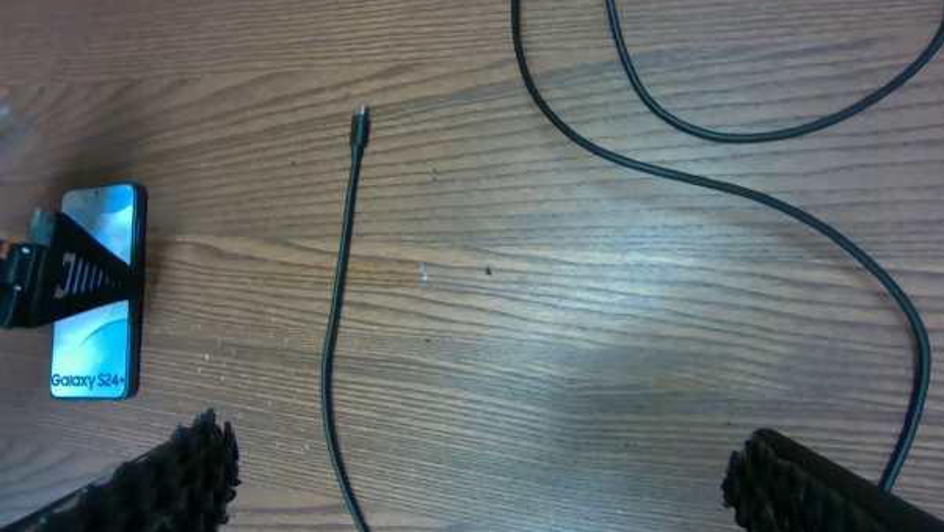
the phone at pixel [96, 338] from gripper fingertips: 39.6 cm
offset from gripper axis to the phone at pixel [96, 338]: left by 29.1 cm; down by 12.8 cm
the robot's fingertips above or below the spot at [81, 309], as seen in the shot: below
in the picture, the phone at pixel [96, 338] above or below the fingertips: above
